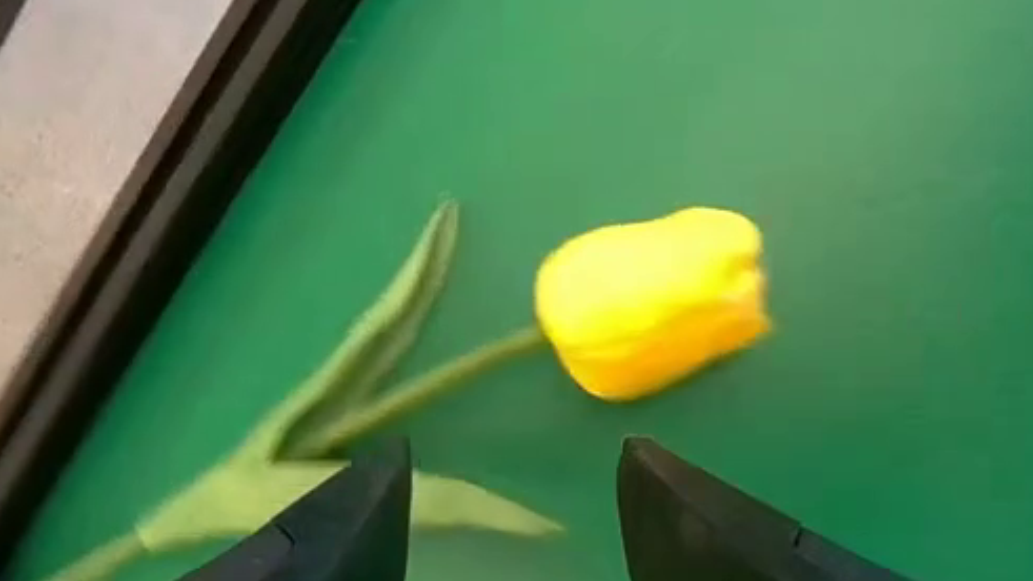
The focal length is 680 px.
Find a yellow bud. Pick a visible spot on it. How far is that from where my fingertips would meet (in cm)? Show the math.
Where the fingertips would meet: at (521, 467), depth ~ 11.0 cm
Yellow bud: at (651, 287), depth ~ 14.0 cm
Forward = object depth - fingertip depth = 14.0 - 11.0 = 3.0 cm
Right of the fingertips ~ 3.0 cm
Down from the fingertips ~ -3.2 cm
Distance = sqrt(forward**2 + right**2 + down**2) = sqrt(3.0**2 + 3.0**2 + (-3.2)**2) = 5.3 cm
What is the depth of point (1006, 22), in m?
0.15
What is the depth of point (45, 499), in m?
0.21
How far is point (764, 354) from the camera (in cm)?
16.0
